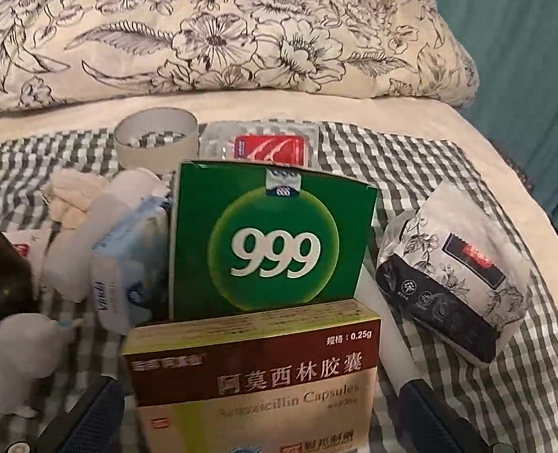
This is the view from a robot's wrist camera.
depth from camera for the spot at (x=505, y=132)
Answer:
144.1 centimetres.
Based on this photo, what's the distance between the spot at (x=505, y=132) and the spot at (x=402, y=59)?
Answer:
142.2 centimetres.
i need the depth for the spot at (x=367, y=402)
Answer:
13.3 centimetres.
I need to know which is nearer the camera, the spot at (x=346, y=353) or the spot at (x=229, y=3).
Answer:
The spot at (x=346, y=353).
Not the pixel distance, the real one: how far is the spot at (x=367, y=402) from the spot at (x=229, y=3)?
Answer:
47.0 centimetres.
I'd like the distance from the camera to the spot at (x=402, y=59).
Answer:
46.8 centimetres.
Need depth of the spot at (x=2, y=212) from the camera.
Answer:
22.6 centimetres.
